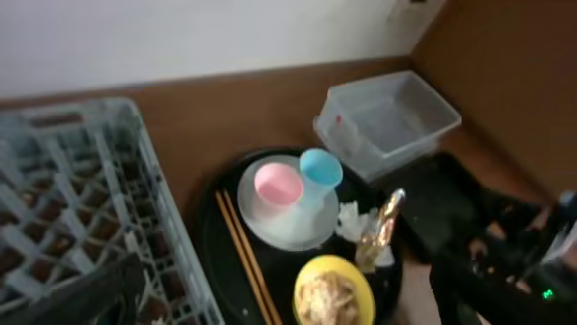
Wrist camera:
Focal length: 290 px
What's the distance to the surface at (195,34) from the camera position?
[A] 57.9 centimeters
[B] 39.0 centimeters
A

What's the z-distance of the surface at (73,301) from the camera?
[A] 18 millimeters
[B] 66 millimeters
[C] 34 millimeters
B

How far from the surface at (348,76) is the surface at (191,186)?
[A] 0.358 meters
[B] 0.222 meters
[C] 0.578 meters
C

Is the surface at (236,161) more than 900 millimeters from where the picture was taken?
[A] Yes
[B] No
B

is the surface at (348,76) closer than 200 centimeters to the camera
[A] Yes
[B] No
A

